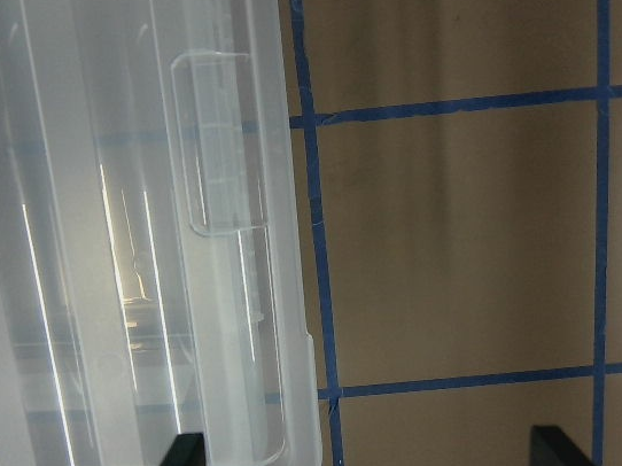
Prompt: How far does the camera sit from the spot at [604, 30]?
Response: 41.0 centimetres.

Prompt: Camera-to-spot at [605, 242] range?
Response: 44.0 centimetres.

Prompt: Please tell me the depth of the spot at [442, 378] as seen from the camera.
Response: 46.6 centimetres.

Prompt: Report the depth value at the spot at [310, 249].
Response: 44.8 centimetres.

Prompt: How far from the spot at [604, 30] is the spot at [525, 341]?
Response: 26.2 centimetres.

